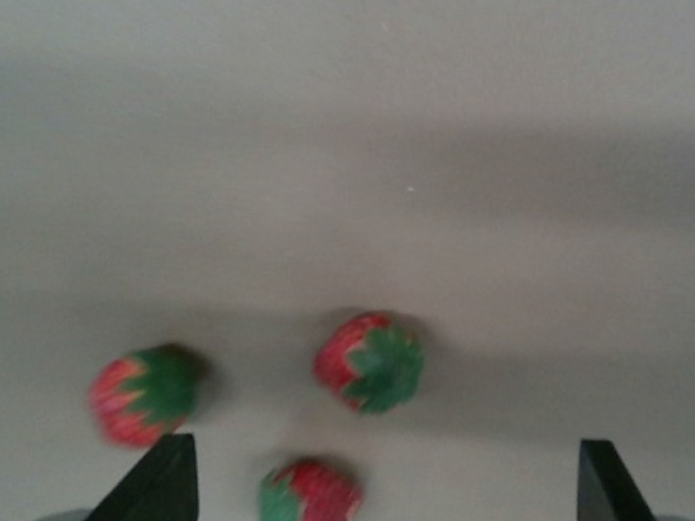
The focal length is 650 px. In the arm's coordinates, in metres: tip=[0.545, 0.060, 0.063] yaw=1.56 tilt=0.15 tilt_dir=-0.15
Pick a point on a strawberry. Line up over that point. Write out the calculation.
Strawberry: pixel (370, 362)
Going straight down, the gripper lands at: (403, 368)
Gap right in the image ≈ -0.010 m
Gap up in the image ≈ 0.003 m
Image right, in the arm's axes = (cos(yaw), sin(yaw)) = (cos(1.56), sin(1.56)) = (0.011, 1.000)
Image up, in the arm's axes = (-sin(yaw), cos(yaw)) = (-1.000, 0.011)
Move = gap right * image right + gap up * image up = -0.010 * (0.011, 1.000) + 0.003 * (-1.000, 0.011) = (-0.003, -0.010) m
New position = tip + move = (0.545, 0.060) + (-0.003, -0.010) = (0.542, 0.050) m
Distance to move = sqrt((-0.003)^2 + (-0.010)^2) = 0.010 m
Lined up to begin with (within 0.02 m)? 0.010 < 0.02, so yes
